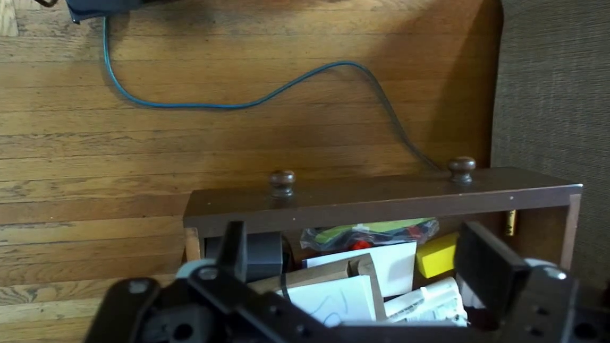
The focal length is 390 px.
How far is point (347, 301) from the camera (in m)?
0.390
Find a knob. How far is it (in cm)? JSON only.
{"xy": [462, 165], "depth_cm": 39.6}
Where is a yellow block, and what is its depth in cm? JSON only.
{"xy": [435, 251], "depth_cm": 42.2}
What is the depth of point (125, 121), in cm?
90.1
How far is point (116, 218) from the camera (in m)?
0.956
